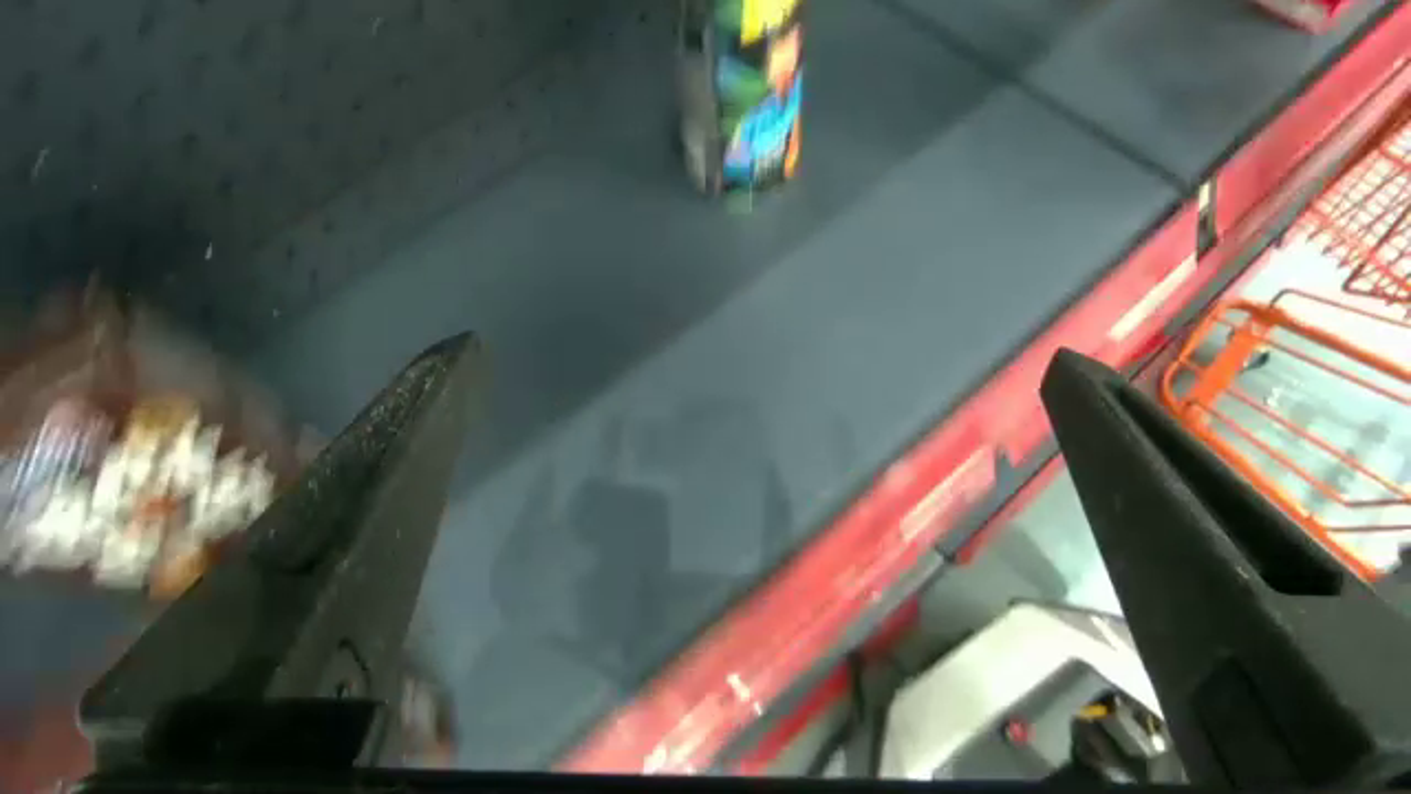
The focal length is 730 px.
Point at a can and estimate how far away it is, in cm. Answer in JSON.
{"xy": [741, 34], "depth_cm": 31.2}
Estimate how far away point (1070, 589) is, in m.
1.127
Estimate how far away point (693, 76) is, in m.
0.341
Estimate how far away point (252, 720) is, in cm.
6.5
